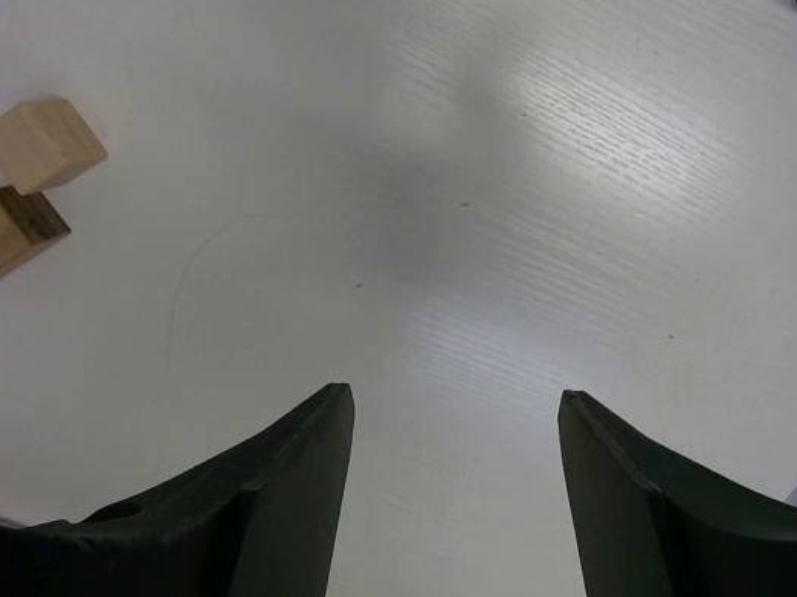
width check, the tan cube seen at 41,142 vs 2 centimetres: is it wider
Yes

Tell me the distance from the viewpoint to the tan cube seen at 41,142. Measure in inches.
~10.0 inches

